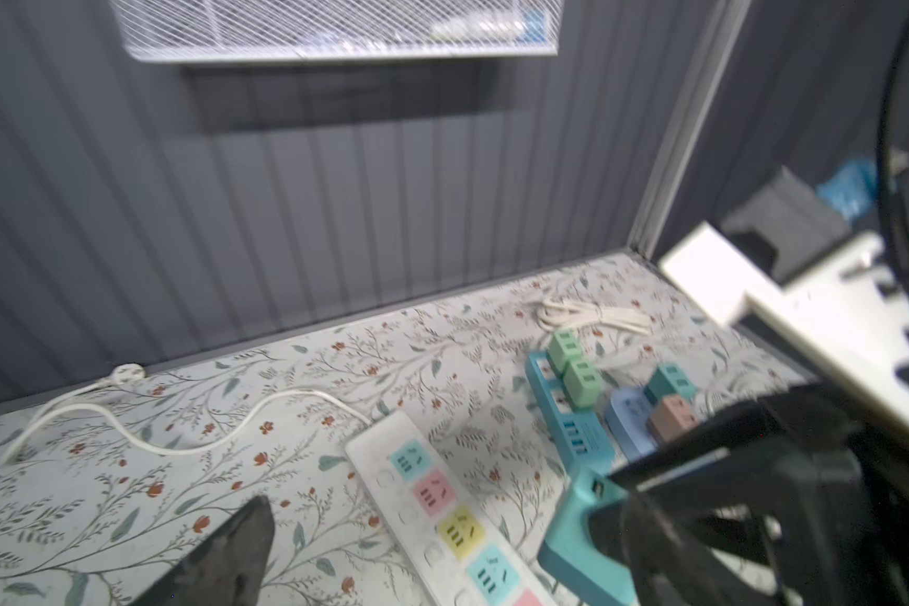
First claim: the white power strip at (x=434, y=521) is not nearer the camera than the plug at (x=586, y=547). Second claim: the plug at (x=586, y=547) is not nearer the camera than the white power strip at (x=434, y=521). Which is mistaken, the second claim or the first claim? the second claim
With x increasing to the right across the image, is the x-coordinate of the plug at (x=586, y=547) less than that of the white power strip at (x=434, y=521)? no
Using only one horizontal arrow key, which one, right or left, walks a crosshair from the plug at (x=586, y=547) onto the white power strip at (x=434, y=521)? left
